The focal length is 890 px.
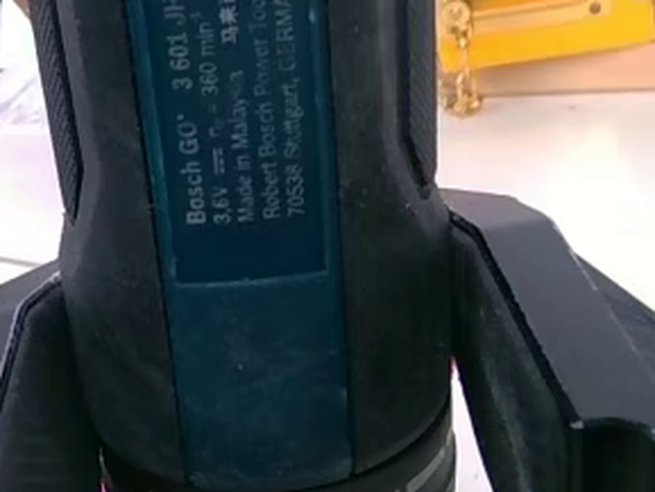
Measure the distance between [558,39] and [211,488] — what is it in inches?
14.40

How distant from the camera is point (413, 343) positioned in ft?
0.266

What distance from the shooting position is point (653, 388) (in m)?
0.066

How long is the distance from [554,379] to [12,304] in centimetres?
4.7

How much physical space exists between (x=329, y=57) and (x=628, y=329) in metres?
0.030

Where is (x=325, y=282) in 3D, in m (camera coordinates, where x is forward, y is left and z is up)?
(0.074, 0.000, -0.003)

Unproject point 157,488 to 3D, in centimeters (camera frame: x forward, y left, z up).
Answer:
(8.4, 1.6, -2.3)

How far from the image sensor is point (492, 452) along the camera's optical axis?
3.16 inches

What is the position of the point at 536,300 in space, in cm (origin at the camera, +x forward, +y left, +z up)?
(7.1, -1.6, -0.4)

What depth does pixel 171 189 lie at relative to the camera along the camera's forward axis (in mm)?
69

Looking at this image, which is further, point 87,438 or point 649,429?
point 87,438

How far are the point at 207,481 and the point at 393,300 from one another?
2.4 cm

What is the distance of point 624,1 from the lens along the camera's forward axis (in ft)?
1.300

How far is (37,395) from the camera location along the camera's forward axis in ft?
0.239

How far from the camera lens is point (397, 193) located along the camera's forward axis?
0.074 metres

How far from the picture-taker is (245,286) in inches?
2.88

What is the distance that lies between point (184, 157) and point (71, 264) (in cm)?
1.8

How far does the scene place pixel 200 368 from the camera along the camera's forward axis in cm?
7.6
